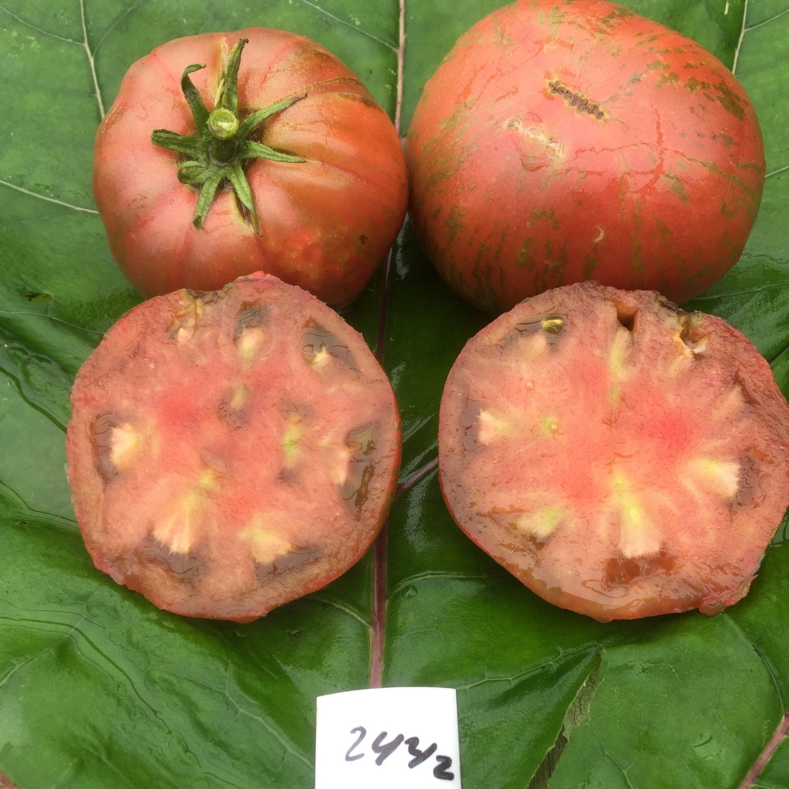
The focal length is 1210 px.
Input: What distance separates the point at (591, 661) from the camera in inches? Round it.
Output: 12 inches
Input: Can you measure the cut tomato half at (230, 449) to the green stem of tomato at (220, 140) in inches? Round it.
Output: 3 inches
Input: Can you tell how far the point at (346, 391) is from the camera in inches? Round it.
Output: 11 inches
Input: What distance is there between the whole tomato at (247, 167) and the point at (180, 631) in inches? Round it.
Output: 4 inches
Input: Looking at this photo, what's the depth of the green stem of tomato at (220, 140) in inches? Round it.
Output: 11 inches
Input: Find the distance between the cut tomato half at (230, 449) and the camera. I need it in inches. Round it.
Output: 11 inches
